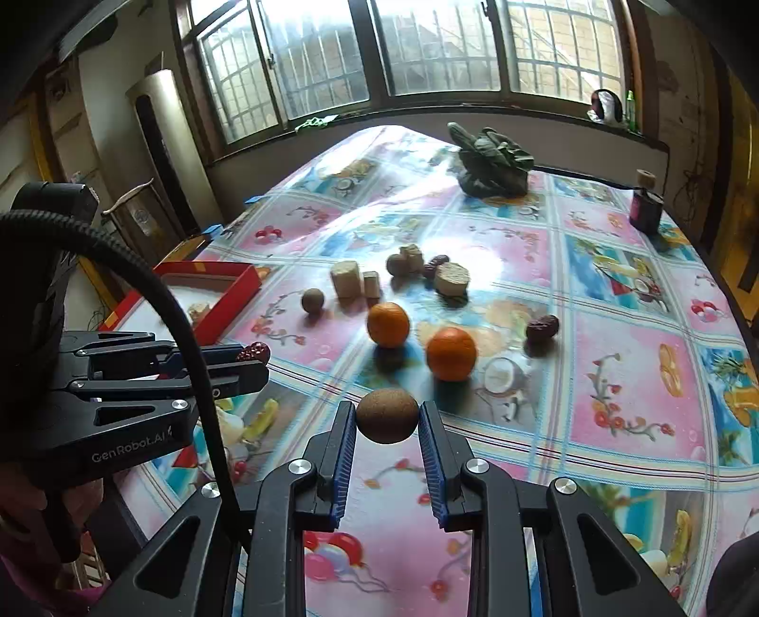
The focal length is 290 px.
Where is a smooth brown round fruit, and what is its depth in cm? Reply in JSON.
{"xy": [385, 414], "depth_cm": 11.3}
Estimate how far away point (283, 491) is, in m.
0.068
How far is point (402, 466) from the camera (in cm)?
15.9
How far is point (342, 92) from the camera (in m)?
1.220
